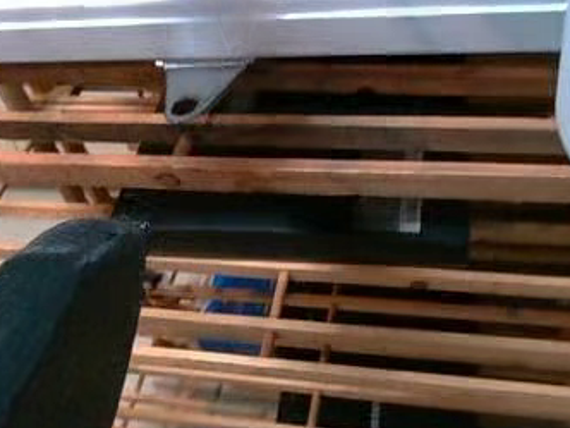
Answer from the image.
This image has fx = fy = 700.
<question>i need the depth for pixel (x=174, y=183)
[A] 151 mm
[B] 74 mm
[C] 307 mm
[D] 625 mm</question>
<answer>[C]</answer>
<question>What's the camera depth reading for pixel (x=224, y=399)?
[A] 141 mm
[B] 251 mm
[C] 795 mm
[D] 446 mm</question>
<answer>[C]</answer>
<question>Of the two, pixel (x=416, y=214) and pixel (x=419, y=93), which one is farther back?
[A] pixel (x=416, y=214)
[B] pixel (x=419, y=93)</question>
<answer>[A]</answer>
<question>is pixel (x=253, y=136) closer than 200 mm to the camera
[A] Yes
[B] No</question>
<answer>[B]</answer>
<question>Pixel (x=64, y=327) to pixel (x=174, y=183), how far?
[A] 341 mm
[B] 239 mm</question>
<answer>[B]</answer>
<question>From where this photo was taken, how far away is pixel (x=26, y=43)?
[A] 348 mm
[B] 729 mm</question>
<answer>[A]</answer>
